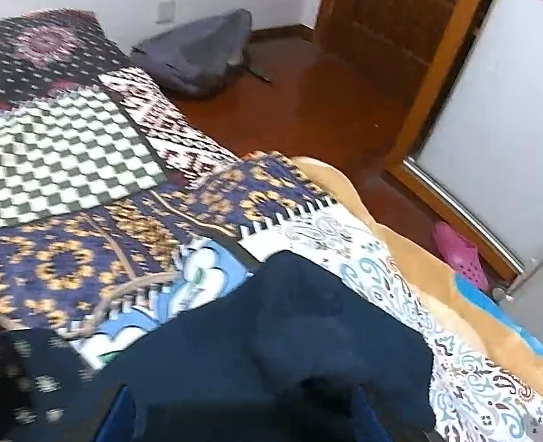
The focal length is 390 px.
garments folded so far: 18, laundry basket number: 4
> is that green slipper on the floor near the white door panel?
the shoe-like thing on the floor there is actually pink, not green.
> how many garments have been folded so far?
18 garments
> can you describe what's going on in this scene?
it's a bedroom with a bed covered in a busy patchwork of patterns, including checks, flowers and paisley swirls, with a dark piece of clothing lying on it. behind the bed there's a dark grey bag on a reddish-brown wooden floor against a pale wall. off to the right there's a wooden door frame and something pink on the floor.
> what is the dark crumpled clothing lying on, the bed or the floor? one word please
bed
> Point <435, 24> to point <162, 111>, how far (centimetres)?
148.2 cm
